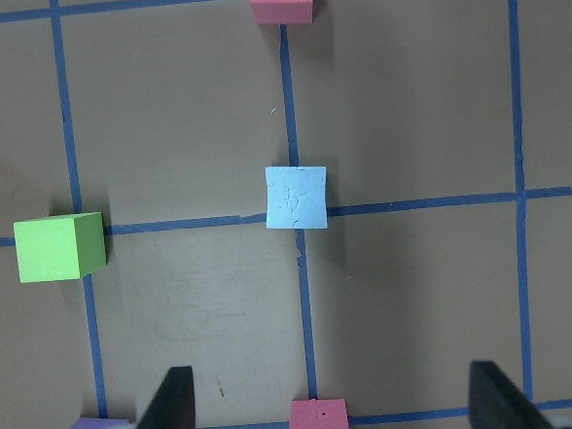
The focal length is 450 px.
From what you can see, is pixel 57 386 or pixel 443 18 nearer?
pixel 443 18

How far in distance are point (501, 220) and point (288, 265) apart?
0.236 meters

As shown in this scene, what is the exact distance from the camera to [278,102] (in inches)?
18.98

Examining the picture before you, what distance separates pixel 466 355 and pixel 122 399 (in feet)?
1.282

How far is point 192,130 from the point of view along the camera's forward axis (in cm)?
48.8

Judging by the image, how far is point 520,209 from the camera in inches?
18.99

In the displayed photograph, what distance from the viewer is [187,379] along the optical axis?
13.8 cm

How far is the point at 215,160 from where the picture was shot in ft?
1.607

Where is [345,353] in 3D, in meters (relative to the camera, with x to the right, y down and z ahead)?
(0.067, 0.155, 0.503)

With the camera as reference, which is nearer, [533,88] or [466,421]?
[533,88]

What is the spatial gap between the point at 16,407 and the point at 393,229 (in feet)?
1.558

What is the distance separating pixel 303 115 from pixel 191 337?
0.275 m

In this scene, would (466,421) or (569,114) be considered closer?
(569,114)

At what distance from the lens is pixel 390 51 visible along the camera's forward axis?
473mm

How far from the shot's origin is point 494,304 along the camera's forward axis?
1.616 ft

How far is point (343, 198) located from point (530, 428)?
15.21 inches

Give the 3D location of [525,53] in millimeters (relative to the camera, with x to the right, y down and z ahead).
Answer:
(252, -169, 468)

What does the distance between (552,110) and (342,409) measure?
389mm

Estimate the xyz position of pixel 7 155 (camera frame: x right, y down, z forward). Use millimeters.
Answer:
(-305, -65, 497)

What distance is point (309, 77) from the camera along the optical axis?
479mm

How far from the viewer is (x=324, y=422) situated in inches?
18.31
